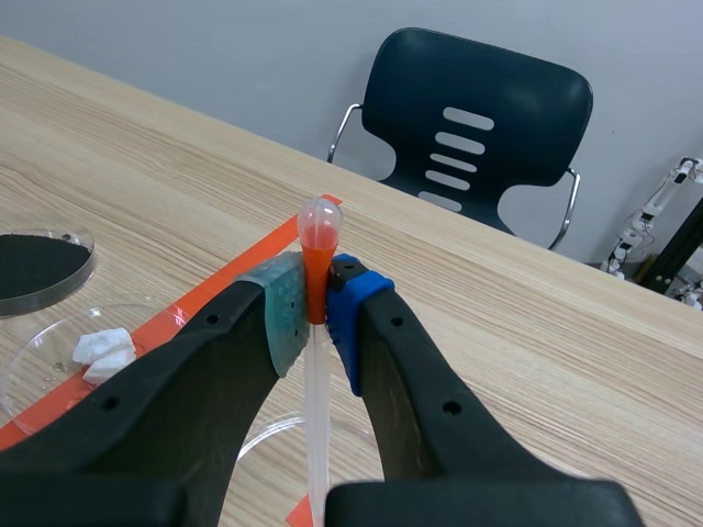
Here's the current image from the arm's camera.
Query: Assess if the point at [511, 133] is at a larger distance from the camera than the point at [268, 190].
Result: yes
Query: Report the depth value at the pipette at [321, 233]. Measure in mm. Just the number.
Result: 114
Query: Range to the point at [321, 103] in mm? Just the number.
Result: 1018
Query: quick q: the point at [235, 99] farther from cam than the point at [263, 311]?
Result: yes
